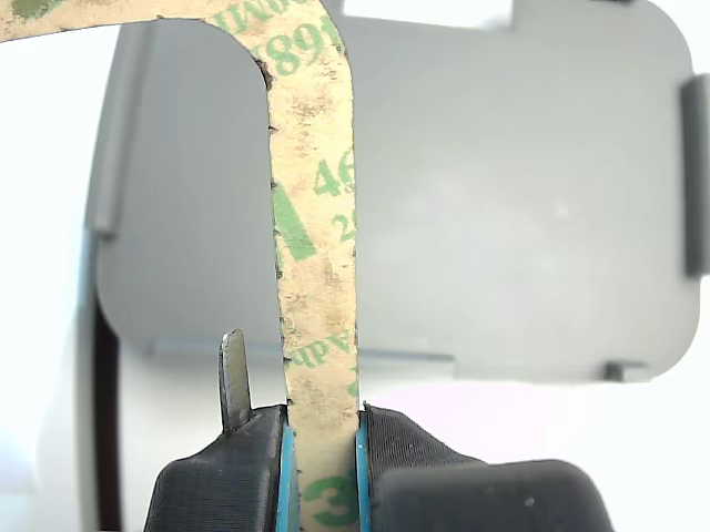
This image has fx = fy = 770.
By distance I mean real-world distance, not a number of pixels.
The straight-line distance between point x=621, y=430 and point x=40, y=437 is 0.27 m.
The actual distance between point x=607, y=412 and point x=484, y=278 is close to 0.10 m.
Point x=457, y=152 lies at a distance from point x=487, y=360 of about 0.08 m.
From the viewpoint of this photo, point x=487, y=360 is 0.29 m away.
Looking through the camera, point x=621, y=430 is about 0.33 m away.
The distance between the camera and point x=607, y=412 comes out to 0.33 m.
The camera sees point x=484, y=278 at a depth of 0.29 m.
